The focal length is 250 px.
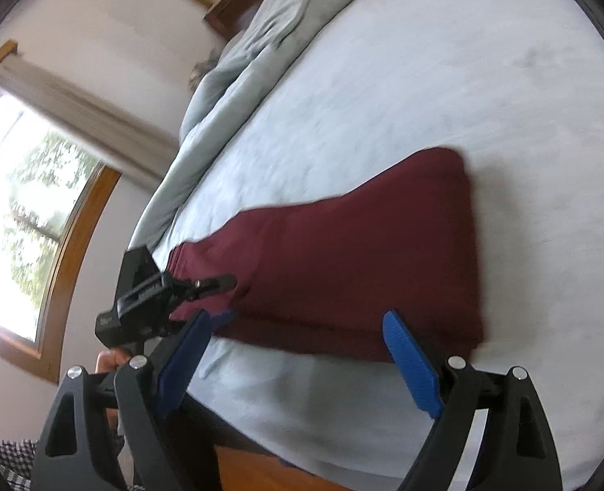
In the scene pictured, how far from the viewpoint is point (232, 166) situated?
68.1cm

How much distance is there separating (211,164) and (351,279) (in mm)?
793

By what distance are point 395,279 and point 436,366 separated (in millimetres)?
140

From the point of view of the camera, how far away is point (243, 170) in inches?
24.04

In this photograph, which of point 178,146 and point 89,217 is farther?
point 178,146

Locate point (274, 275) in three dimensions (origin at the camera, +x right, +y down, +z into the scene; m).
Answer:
(-0.033, 0.037, 0.301)

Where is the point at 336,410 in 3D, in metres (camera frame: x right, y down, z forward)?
(0.033, 0.152, 0.193)

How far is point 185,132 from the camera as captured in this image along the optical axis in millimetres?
1086

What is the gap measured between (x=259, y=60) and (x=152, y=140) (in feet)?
3.16

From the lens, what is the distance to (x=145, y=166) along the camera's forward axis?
1275 millimetres

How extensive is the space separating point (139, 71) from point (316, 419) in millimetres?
2231

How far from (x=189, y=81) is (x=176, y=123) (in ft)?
1.63

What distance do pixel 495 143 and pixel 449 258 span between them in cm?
13.9

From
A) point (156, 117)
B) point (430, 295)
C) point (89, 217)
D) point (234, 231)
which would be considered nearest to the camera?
point (430, 295)

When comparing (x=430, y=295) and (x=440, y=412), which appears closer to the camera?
(x=440, y=412)

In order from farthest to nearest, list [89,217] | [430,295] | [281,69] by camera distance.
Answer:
[89,217], [281,69], [430,295]

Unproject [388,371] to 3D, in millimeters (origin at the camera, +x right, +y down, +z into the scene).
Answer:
(73, 105, 181)

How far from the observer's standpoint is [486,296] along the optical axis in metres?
0.15

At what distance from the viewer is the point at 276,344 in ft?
0.90

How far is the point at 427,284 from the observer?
0.600 feet

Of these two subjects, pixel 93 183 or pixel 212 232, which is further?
pixel 93 183

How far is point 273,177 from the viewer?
19.00 inches

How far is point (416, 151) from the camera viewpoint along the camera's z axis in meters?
0.26
